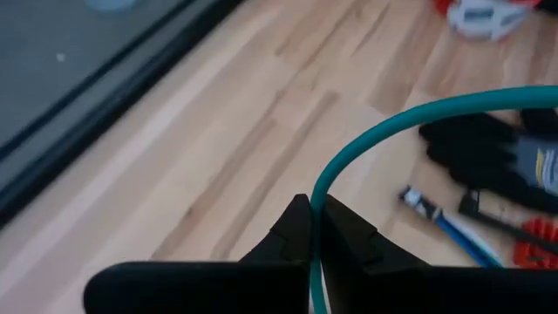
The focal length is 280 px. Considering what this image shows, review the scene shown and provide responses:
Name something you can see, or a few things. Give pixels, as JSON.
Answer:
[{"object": "thin teal rubber-sheathed cord", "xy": [392, 122]}]

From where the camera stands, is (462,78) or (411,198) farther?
(462,78)

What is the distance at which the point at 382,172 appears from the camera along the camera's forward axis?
0.288 metres

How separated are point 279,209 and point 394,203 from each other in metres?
0.111

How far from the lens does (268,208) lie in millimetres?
274

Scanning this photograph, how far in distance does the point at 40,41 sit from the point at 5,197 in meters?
1.491

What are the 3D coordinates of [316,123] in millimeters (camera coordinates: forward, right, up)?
(317, 38, 41)

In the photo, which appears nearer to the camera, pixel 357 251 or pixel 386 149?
pixel 357 251

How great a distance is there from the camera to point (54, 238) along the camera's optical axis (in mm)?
264

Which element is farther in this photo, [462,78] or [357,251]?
[462,78]

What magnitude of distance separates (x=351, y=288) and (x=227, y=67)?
0.342 metres

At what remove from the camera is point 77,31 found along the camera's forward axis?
1335 mm

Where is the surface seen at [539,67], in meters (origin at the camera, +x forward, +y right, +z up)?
(0.348, 0.320, 0.115)

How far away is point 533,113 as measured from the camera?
0.968ft

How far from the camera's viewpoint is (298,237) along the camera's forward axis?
0.070 m

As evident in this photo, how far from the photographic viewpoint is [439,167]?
0.947 ft

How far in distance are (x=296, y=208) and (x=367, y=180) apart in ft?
0.694

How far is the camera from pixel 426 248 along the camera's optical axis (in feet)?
0.828
